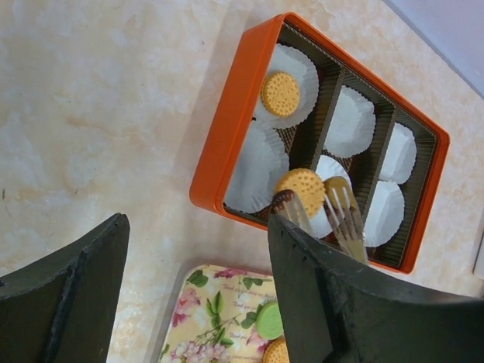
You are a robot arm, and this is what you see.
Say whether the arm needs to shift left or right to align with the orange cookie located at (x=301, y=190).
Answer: Right
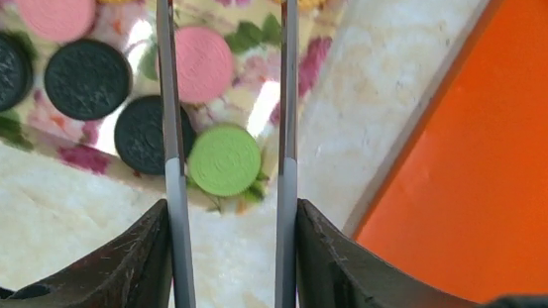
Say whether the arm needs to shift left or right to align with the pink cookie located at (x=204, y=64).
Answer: Left
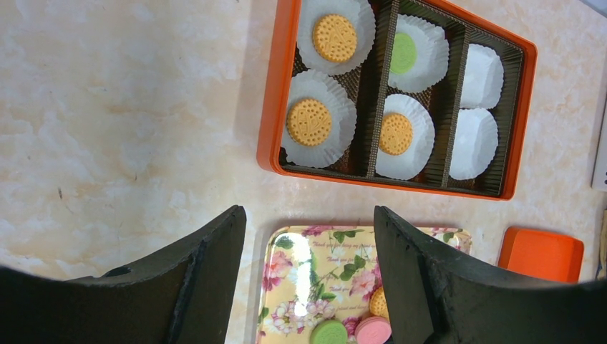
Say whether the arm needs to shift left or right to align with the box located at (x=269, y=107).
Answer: Left
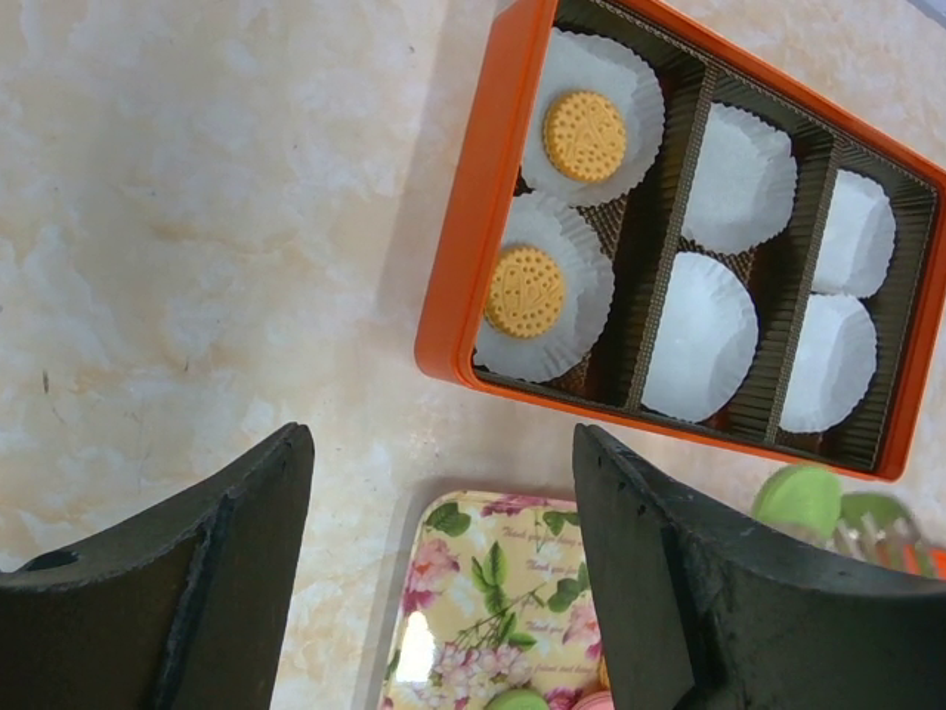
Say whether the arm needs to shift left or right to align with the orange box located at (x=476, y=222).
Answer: Right
